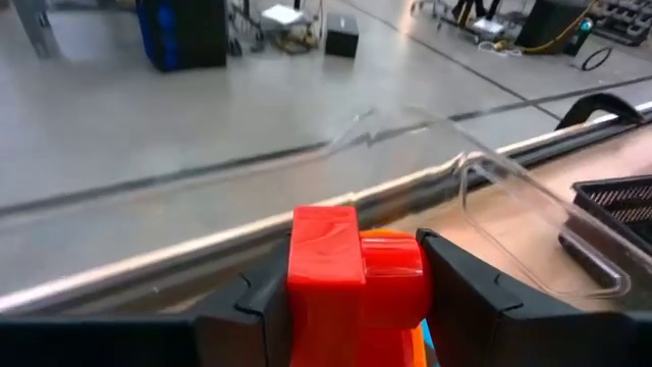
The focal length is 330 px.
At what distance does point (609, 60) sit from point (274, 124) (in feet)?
14.107

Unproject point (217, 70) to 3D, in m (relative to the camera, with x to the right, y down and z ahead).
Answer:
(-0.804, -0.836, 2.371)

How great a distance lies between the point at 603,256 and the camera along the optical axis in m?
0.231

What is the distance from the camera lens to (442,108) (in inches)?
95.51

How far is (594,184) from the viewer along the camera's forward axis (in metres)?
0.250

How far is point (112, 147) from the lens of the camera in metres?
1.607

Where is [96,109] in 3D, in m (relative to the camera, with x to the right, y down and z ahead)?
(-1.288, -0.428, 1.810)

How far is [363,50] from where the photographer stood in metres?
3.108

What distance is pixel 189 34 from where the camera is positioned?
2122mm

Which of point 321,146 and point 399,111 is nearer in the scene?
point 321,146

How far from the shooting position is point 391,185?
27.3 centimetres

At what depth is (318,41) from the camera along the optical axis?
9.775 feet

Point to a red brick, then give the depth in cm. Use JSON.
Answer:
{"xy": [341, 267], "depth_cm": 8.1}

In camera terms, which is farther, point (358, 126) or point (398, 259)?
point (358, 126)

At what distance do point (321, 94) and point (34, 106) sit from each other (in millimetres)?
1652

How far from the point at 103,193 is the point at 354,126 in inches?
53.59

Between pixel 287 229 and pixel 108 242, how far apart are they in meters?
1.239

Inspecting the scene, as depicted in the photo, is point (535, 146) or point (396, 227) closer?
point (396, 227)
